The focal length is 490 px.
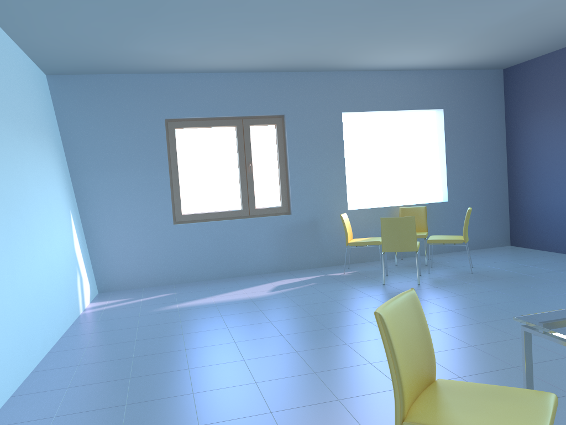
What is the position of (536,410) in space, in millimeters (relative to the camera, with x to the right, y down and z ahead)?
(770, 599, 1485)

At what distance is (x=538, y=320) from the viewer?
167 centimetres

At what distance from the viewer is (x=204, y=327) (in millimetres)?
3976

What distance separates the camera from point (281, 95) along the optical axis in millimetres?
6125

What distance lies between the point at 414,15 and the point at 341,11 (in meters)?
0.71

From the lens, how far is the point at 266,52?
5171 millimetres

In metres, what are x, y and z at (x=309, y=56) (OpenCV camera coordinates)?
(0.30, -1.73, 5.43)

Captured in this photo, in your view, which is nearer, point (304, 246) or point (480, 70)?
point (304, 246)

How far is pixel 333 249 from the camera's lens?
251 inches

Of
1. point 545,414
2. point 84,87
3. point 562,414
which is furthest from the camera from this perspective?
point 84,87

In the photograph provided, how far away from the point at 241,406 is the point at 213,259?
3.58 metres

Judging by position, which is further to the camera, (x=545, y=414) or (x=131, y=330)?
(x=131, y=330)

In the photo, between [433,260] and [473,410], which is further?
[433,260]

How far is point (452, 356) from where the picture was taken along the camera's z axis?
2975 mm

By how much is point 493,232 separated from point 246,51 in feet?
14.2

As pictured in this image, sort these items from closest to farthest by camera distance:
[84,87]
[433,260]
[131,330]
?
[131,330] → [84,87] → [433,260]

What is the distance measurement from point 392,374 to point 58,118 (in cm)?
515

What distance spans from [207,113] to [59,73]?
167cm

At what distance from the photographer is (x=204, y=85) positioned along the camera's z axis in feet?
19.3

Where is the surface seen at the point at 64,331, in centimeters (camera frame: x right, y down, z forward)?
(-183, 99, 409)

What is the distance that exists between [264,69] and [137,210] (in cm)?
225

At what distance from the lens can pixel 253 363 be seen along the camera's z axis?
3085mm

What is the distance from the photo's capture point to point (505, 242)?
23.0ft
